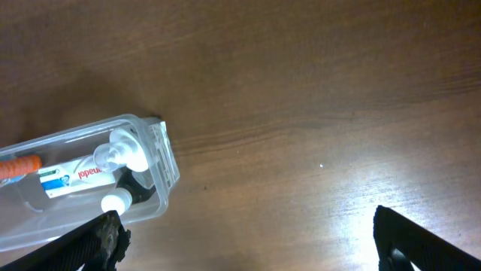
How far the fingers are from the orange tube at column 25, row 165? Reply in plain English.
Answer: My estimate: 443 millimetres.
